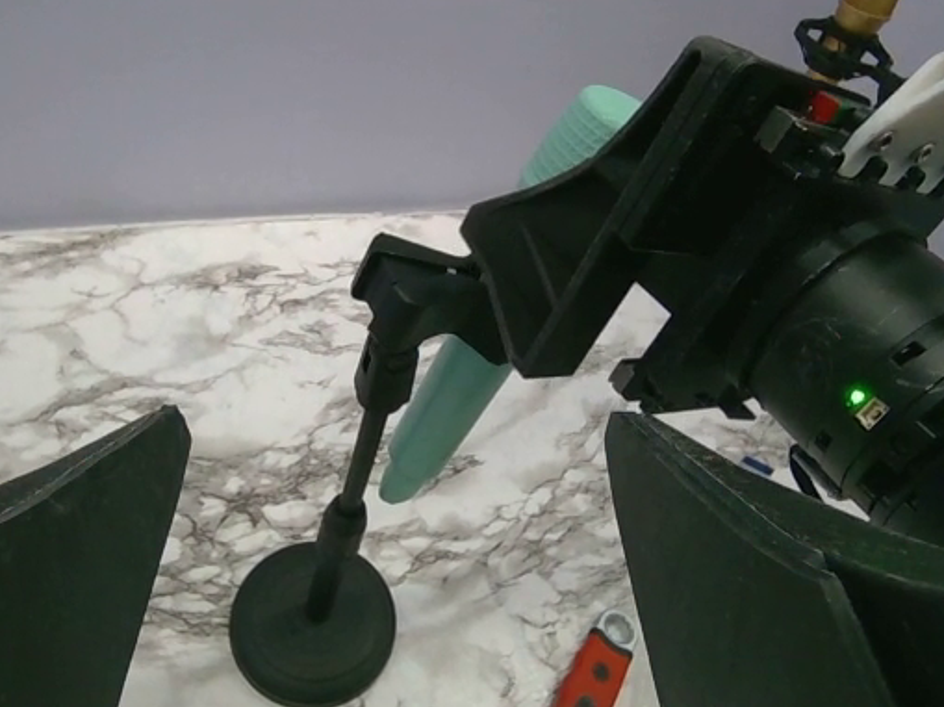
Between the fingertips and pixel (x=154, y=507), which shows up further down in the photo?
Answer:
pixel (x=154, y=507)
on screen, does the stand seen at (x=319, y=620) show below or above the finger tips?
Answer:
below
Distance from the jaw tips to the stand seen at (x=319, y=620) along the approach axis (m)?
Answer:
approx. 0.080 m
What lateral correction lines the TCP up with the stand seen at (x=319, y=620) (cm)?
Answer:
left: 6.6 cm
